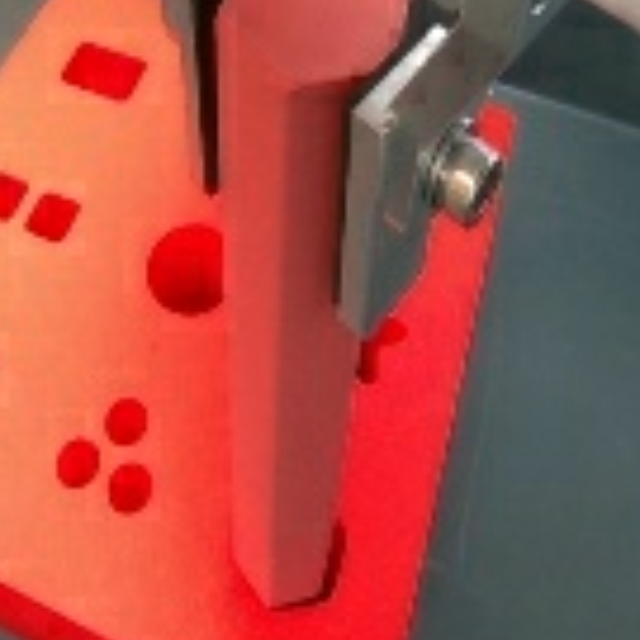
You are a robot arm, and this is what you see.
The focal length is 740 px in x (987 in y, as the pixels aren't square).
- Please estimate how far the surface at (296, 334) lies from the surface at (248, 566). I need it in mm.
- 90 millimetres
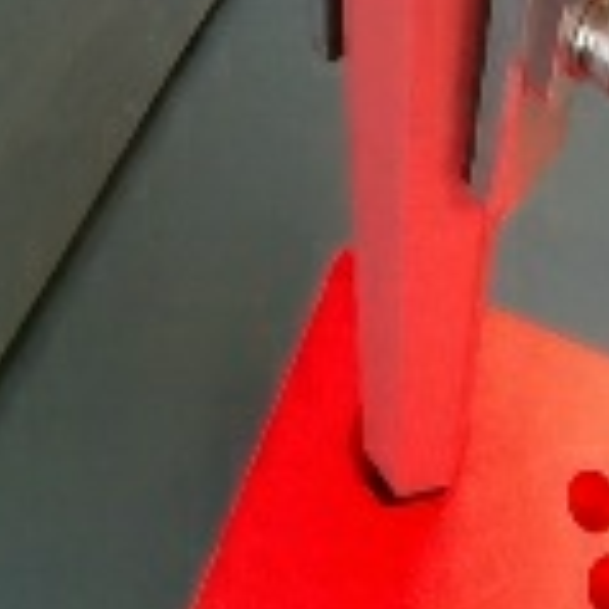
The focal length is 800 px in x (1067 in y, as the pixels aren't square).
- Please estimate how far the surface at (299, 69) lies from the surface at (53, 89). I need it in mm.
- 112 millimetres
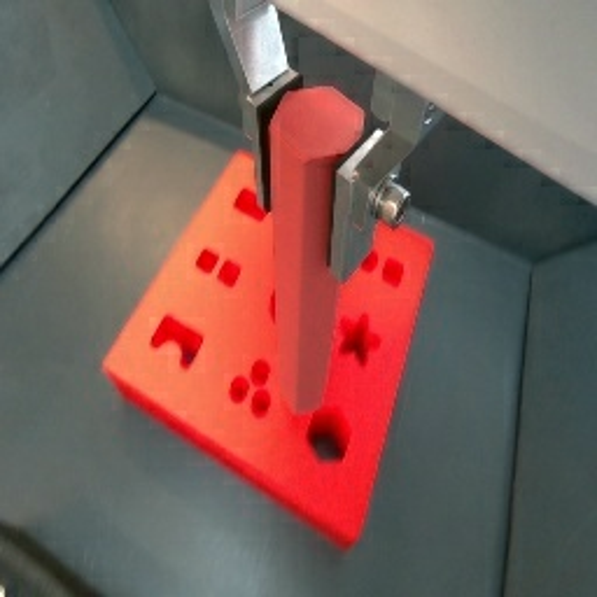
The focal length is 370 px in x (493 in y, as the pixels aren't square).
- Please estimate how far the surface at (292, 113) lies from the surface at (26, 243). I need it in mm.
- 419 millimetres
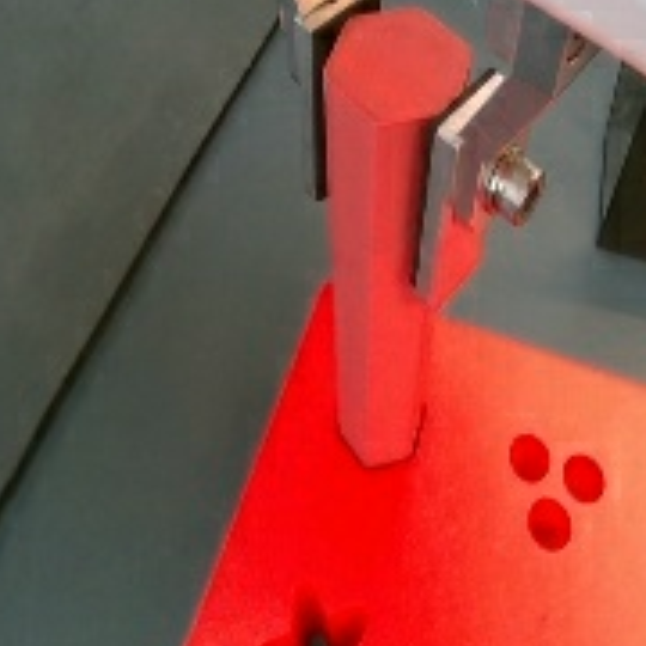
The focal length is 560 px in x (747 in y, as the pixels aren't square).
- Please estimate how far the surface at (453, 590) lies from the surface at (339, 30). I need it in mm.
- 137 millimetres
